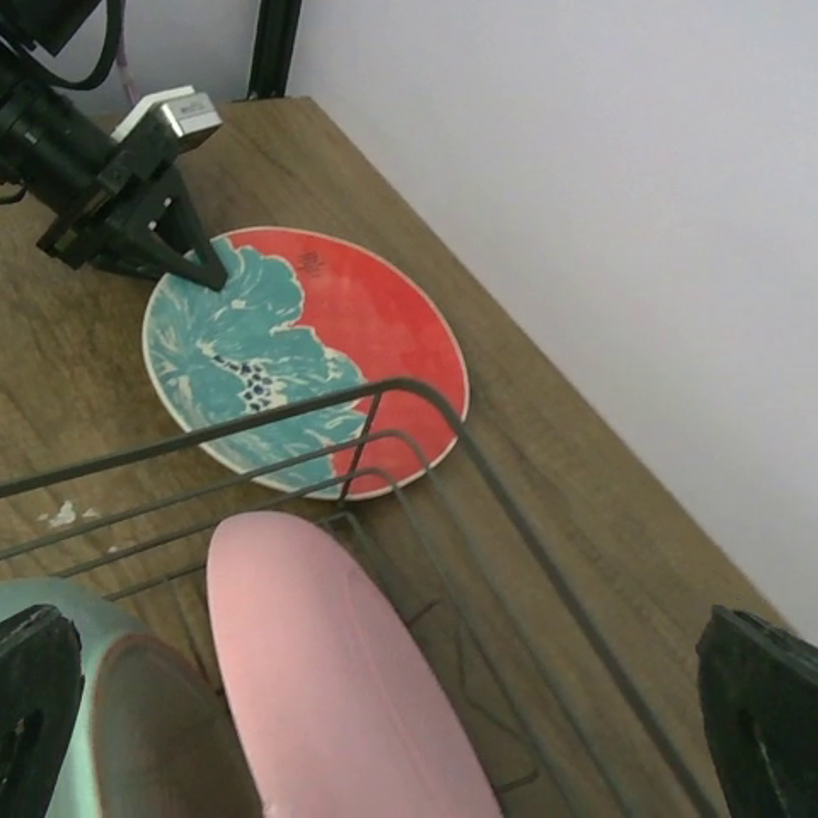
[request] Sideways distance, fingertips to the pink plate at (350, 728) in cm?
[reply] 0.9 to the left
[request] How far must the end effector move forward until its tips are level with the pink plate at (350, 728) in cm? Leave out the unit.
[reply] 4.7
[request] Work out how far the gripper fingertips are from the dish rack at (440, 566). Measure in cm. Leave out the unit.
[reply] 31.2
[request] How far is it from the fingertips to the patterned plate at (316, 316) in cm? Leave out the unit.
[reply] 40.0
[request] In the tool frame, what's the up-or-down component of the offset to the pink plate at (350, 728) from the tool axis in cm?
[reply] 7.4 down
